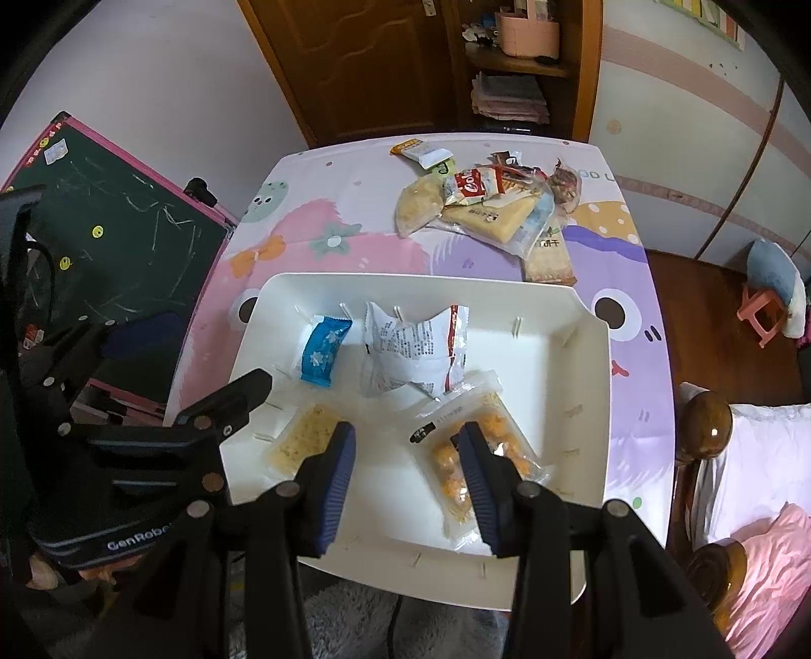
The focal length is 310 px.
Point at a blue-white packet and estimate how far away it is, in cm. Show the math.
Pixel: (322, 346)
Endpoints: (311, 382), (334, 317)
Span in pixels = √((334 - 311)² + (382 - 317)²) = 69 px
Actual span ≈ 7.5 cm
Depth = focal length · actual span / span in pixels = 310 · 7.5 / 69 = 33.7 cm
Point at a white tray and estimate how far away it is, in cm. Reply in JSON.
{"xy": [553, 371], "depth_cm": 28.0}
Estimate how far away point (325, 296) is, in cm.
30.8
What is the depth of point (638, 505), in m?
0.211
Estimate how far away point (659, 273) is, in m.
0.970
